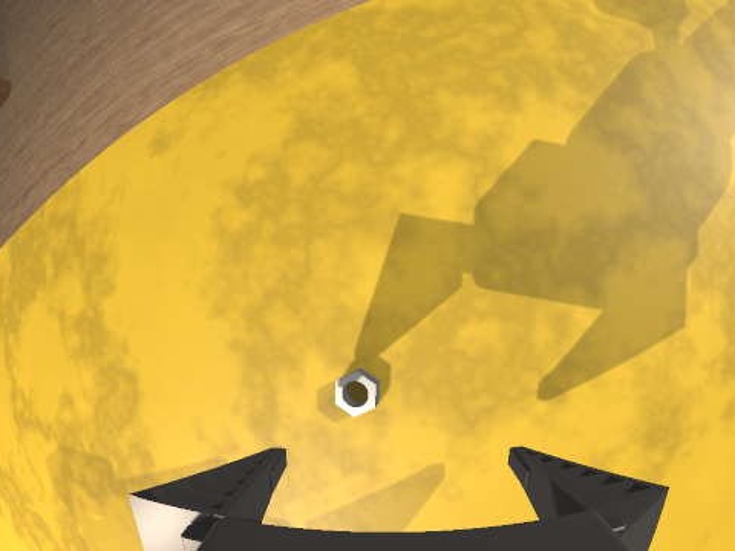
Measured from the camera, the nut at pixel x=348, y=401 is 17.6 centimeters away.
Of the two, pixel x=383, y=14 and pixel x=429, y=466, the one nearest the camera is pixel x=429, y=466.
Of pixel x=23, y=167 and pixel x=409, y=374, the one farther from the camera is pixel x=23, y=167.
Of pixel x=132, y=346 and pixel x=623, y=143, the one in front from the camera's view is pixel x=623, y=143.
Pixel x=437, y=245 is at a depth of 18.0 centimeters.
